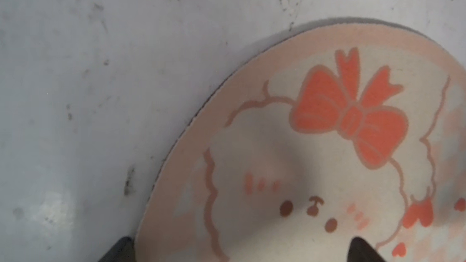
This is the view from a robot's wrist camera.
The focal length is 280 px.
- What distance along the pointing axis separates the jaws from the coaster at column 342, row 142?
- For the fingertips to be even with the coaster at column 342, row 142, the arm must advance 2.5 centimetres.
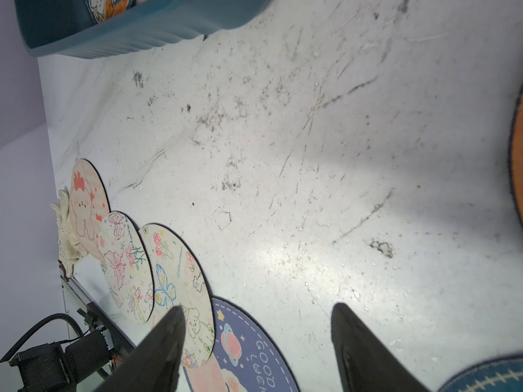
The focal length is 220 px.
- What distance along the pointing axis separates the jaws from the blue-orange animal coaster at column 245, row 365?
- For the fingertips to be even with the blue-orange animal coaster at column 245, row 365, the arm must advance 6.4 centimetres.
